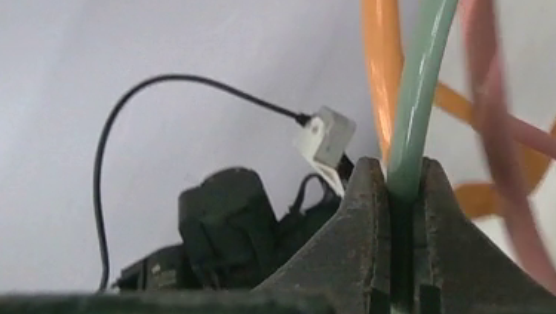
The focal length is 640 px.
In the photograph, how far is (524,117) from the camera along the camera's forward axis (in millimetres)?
693

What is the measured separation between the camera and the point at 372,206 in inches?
4.33

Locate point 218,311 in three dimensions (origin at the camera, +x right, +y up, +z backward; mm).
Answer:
(-3, -8, -36)

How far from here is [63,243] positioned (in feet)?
3.05

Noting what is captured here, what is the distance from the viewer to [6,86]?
84.1 centimetres

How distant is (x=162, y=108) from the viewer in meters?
0.90

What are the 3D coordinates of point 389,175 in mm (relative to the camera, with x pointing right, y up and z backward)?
(21, -4, -121)

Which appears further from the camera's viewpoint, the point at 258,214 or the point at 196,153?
the point at 196,153

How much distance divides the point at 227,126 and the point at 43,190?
24.2cm

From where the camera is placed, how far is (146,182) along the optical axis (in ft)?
3.06

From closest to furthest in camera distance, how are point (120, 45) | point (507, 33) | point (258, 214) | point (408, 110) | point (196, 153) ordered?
point (408, 110) → point (258, 214) → point (507, 33) → point (120, 45) → point (196, 153)

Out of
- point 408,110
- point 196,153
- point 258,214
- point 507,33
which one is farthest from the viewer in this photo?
point 196,153

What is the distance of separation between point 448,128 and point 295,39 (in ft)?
0.84

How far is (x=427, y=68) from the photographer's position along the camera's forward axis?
10.7 centimetres

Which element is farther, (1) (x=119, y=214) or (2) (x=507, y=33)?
(1) (x=119, y=214)

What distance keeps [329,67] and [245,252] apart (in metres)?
0.48

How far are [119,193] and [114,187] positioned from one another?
0.01 meters

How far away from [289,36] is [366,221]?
0.83 metres

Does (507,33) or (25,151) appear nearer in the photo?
(507,33)

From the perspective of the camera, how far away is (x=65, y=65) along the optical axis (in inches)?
33.46

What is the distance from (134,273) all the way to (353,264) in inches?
20.57

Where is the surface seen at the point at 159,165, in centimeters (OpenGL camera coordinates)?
(-15.5, -0.9, -92.9)

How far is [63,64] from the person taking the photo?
84.8cm
